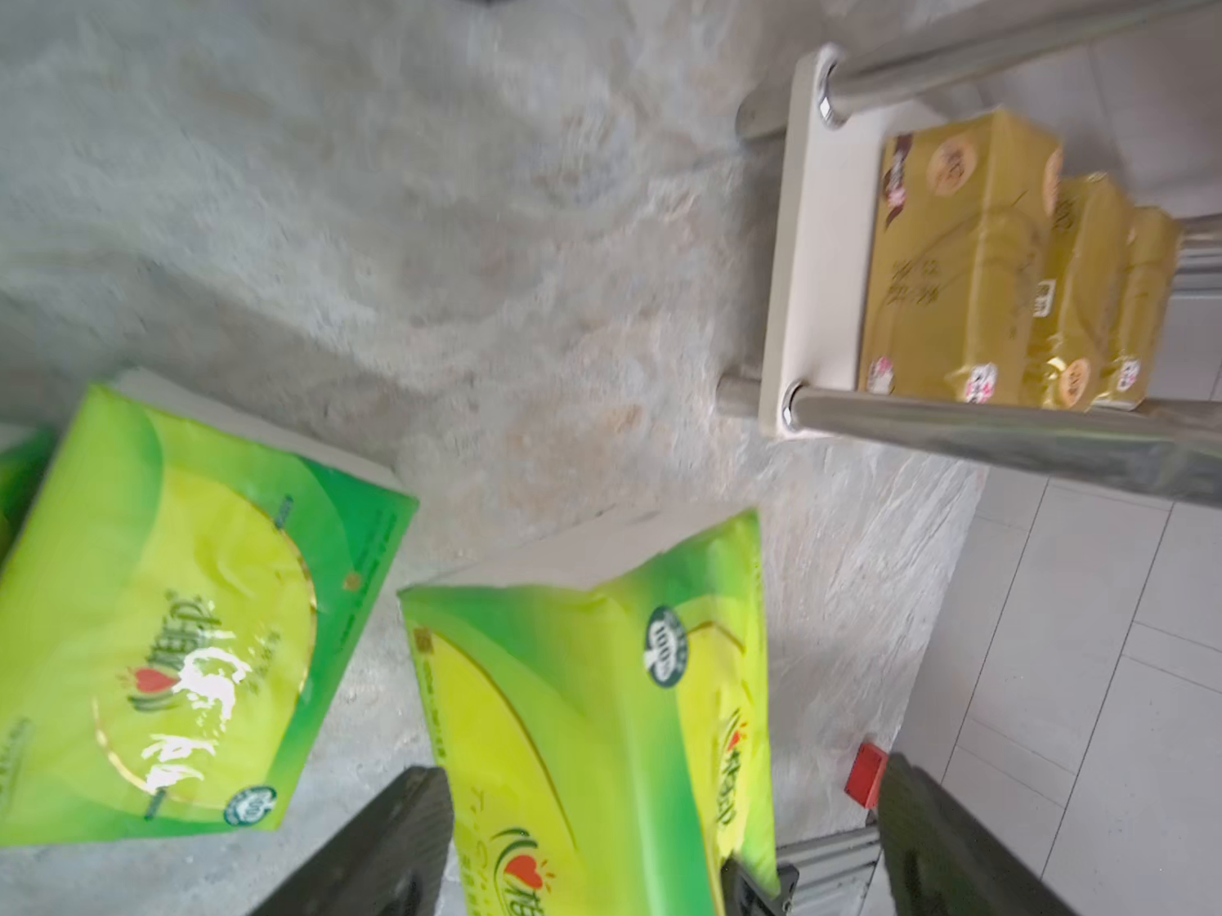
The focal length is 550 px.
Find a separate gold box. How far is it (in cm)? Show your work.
Location: (970, 176)
Edge pixels: (873, 243), (1041, 264)
Size in the image = √((1041 - 873)² + (264 - 243)²) = 169 px
Actual size ≈ 9.8 cm
Distance = focal length × actual size / size in the image = 550 × 9.8 / 169 = 31.9 cm
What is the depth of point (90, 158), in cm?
18.2
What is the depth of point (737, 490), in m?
0.413
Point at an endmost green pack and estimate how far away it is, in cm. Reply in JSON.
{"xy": [185, 591], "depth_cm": 17.1}
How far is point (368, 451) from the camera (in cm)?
25.3
